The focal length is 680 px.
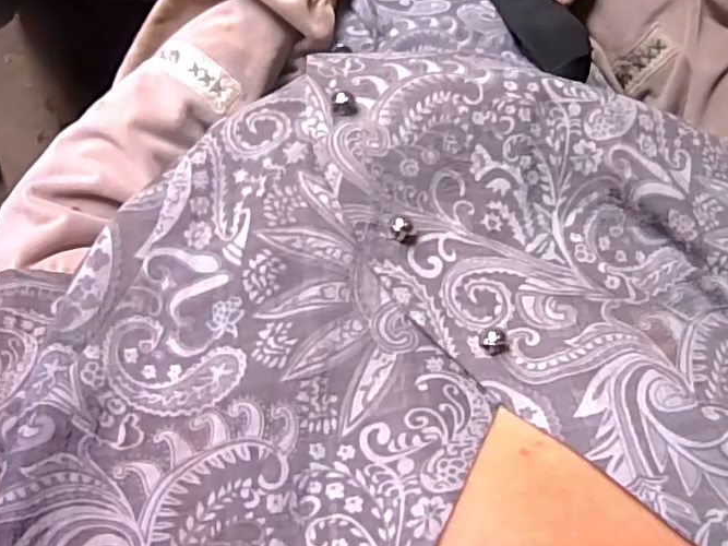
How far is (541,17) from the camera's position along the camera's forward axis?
342 mm

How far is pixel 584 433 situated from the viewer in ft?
0.62

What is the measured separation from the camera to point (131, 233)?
0.721ft

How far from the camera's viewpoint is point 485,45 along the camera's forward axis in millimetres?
358

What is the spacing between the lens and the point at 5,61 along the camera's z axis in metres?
0.86

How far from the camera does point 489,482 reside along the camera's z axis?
181mm

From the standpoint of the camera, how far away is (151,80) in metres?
0.34

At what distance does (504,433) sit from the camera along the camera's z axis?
19.7cm

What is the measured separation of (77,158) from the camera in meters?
0.32
